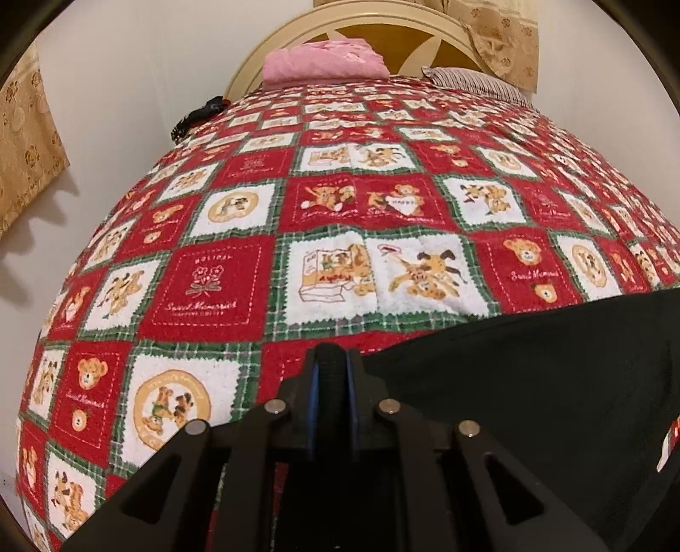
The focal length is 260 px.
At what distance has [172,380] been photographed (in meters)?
0.123

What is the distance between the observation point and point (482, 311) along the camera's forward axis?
0.459 feet

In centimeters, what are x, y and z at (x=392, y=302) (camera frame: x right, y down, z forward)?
(3.5, 0.7, 15.1)

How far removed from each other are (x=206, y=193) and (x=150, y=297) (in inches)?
5.87

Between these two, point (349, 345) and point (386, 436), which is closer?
point (386, 436)

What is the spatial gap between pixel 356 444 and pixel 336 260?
128mm

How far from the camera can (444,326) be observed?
0.450ft

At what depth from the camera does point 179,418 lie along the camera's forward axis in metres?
0.109

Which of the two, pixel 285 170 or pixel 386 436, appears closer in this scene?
pixel 386 436

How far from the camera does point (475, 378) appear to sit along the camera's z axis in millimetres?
116

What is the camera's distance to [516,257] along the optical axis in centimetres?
16.4

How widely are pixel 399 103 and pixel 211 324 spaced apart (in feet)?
2.164

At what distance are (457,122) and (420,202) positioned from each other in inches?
14.37

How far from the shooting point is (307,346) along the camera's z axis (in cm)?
13.7

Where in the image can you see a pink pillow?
(323, 64)

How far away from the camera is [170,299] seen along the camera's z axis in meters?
0.163

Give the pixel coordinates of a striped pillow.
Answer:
(476, 81)

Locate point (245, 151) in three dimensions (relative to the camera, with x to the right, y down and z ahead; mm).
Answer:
(-128, -204, 332)

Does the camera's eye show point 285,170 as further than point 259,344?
Yes
